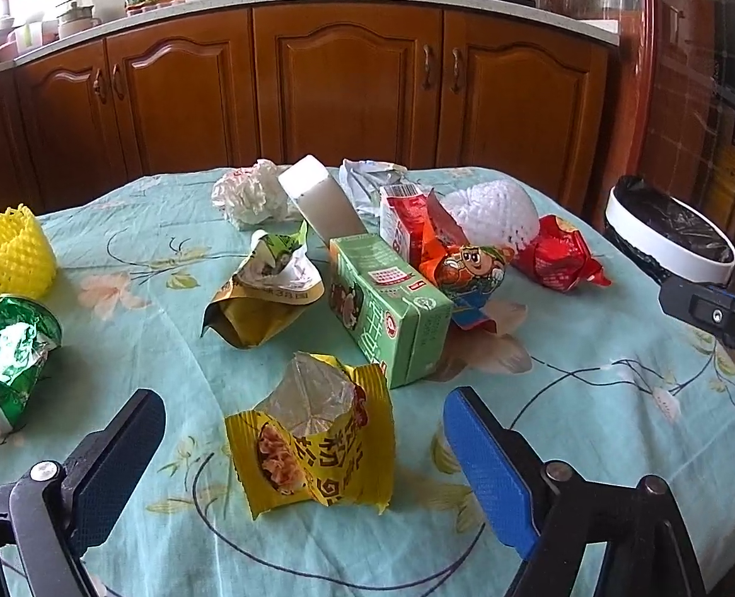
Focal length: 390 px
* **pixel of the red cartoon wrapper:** (x=465, y=263)
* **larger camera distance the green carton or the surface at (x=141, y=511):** the green carton
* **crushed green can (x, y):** (x=5, y=357)
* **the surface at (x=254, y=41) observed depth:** 76 cm
